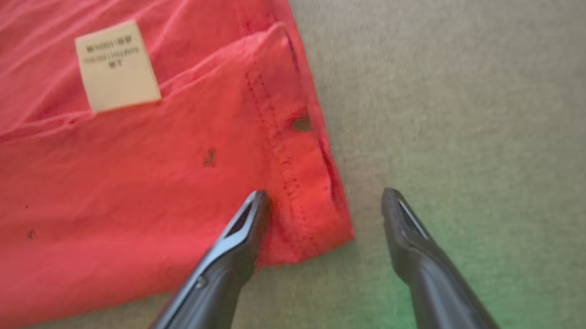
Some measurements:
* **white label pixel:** (117, 67)
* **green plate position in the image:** Not in this picture.
